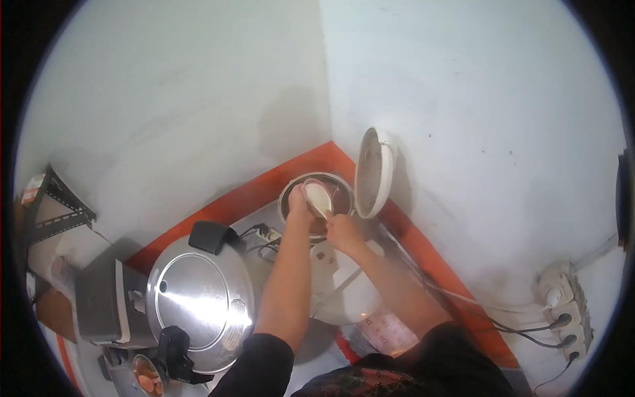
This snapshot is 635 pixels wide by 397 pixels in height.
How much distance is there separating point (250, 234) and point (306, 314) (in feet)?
1.95

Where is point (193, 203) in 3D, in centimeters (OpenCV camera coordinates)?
(-50.2, 1.5, 66.8)

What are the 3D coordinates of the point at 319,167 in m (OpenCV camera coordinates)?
(-0.019, -0.149, 0.943)

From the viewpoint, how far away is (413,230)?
728mm

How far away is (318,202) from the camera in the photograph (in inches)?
21.33

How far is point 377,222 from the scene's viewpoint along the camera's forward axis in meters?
0.84

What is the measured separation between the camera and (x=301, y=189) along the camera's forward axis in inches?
21.08

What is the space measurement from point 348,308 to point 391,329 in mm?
296

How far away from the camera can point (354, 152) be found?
72.2 cm

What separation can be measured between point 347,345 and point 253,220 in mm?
642

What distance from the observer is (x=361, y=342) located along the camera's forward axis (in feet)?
1.87

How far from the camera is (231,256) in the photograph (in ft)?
1.39

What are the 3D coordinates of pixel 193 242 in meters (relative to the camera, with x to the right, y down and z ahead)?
(-0.331, 0.107, 0.428)

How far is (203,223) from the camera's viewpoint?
43.3 centimetres

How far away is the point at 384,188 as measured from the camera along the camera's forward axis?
434 mm
